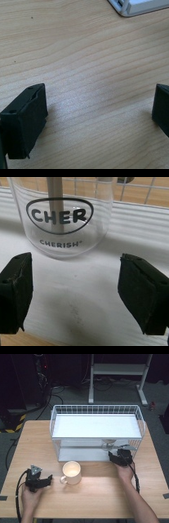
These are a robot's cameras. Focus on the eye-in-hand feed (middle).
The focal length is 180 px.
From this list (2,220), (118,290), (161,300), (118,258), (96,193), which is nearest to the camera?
(161,300)

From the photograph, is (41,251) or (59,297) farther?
(41,251)

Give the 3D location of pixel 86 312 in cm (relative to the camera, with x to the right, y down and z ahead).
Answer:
(0.1, 3.4, 12.0)

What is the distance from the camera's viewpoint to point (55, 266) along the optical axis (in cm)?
14.2

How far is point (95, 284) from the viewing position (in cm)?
13.3

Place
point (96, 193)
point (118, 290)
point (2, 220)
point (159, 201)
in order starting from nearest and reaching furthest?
point (96, 193)
point (118, 290)
point (2, 220)
point (159, 201)

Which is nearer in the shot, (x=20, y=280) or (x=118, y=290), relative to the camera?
(x=20, y=280)

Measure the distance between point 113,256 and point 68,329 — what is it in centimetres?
6.8

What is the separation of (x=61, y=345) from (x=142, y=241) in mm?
108

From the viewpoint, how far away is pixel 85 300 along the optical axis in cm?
12.5

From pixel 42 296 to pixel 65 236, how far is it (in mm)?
46

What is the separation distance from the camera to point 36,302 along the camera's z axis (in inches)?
4.85

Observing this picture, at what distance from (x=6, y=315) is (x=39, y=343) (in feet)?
0.21

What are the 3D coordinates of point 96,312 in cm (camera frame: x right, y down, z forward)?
(0.8, 3.4, 12.0)

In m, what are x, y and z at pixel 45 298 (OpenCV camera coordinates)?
(-0.028, 0.027, 0.125)

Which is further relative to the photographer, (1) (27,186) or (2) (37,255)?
(2) (37,255)

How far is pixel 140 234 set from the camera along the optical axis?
166 mm

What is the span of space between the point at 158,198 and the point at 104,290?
15.4 centimetres

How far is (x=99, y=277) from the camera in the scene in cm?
13.7

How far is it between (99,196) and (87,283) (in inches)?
2.43

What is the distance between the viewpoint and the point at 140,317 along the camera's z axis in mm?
84

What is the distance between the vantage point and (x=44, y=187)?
0.09m

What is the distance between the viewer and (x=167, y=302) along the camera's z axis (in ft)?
0.25
